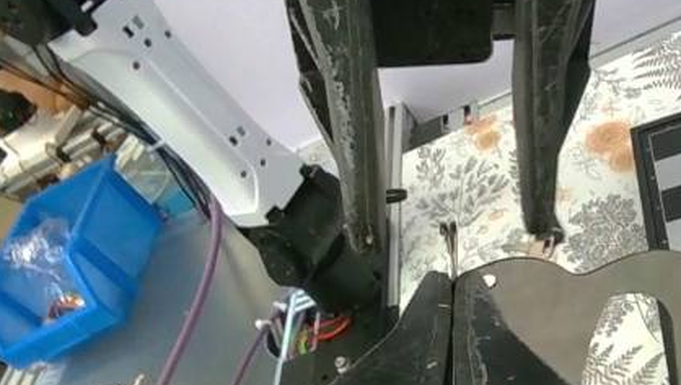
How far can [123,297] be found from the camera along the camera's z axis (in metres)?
0.90

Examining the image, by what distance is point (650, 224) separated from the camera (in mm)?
513

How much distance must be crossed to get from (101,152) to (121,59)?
98.9 centimetres

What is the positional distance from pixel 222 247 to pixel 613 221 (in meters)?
0.50

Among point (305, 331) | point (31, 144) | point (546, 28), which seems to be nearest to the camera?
point (546, 28)

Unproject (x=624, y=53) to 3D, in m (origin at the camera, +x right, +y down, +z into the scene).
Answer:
(0.309, -0.152, 0.727)

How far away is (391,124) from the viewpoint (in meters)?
0.89

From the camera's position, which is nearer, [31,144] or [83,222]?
[83,222]

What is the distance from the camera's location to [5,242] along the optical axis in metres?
0.98

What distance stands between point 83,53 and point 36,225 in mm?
559

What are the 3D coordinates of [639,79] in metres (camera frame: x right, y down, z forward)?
(0.299, -0.114, 0.669)

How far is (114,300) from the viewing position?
2.893 feet

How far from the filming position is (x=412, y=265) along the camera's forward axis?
2.211 feet

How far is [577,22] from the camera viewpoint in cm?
15.8

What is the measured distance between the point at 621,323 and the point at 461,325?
436 millimetres

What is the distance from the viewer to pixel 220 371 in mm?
728

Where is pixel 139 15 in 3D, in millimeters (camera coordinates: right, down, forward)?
(-134, -120, 509)

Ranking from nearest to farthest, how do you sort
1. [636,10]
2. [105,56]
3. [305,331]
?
[105,56] < [305,331] < [636,10]

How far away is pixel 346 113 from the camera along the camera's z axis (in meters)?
0.16

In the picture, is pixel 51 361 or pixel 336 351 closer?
pixel 336 351

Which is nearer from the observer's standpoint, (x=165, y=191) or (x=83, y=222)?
(x=83, y=222)

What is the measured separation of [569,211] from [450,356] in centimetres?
53.9

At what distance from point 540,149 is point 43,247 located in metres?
0.86
